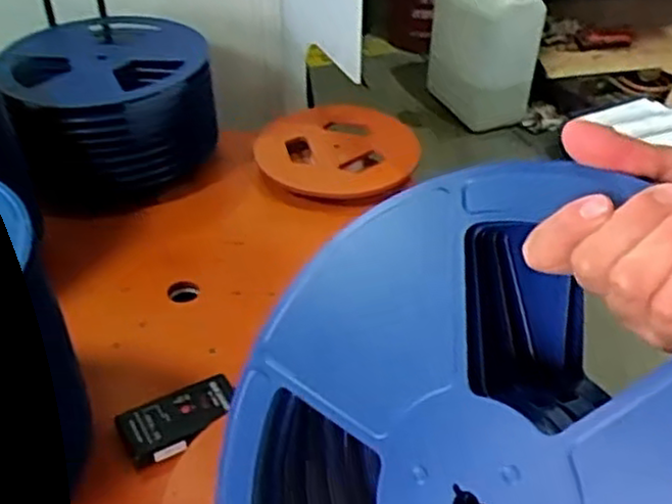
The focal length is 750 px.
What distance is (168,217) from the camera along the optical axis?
1.088 metres

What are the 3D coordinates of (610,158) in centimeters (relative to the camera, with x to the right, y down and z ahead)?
(12.6, -4.3, 34.4)

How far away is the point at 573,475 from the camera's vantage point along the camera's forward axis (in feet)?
1.020

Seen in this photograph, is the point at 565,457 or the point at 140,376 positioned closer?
the point at 565,457

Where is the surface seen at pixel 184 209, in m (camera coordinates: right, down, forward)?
(-0.226, -0.064, 1.110)

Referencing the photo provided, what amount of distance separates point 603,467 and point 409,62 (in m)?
2.194

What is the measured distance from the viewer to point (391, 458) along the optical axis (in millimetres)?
368

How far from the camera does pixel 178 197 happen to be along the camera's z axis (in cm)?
114.0

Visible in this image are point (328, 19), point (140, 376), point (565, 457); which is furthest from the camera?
point (328, 19)

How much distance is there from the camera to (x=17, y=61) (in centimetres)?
103.0

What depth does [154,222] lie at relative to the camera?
42.40 inches

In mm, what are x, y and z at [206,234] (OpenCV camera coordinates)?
(-184, -25, 1060)

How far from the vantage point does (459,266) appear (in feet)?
1.237

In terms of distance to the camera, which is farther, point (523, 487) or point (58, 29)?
point (58, 29)

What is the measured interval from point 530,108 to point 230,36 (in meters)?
1.091

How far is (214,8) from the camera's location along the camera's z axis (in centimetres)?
127.7

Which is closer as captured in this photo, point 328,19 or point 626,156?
point 626,156

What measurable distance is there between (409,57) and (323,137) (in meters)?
1.261

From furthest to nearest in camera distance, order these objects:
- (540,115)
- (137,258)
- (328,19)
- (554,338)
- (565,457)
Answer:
(540,115) > (328,19) > (137,258) > (554,338) > (565,457)

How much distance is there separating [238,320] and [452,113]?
1.468 metres

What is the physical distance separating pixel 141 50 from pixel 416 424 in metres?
0.884

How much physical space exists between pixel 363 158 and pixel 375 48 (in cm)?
126.3

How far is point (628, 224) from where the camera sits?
1.032 feet
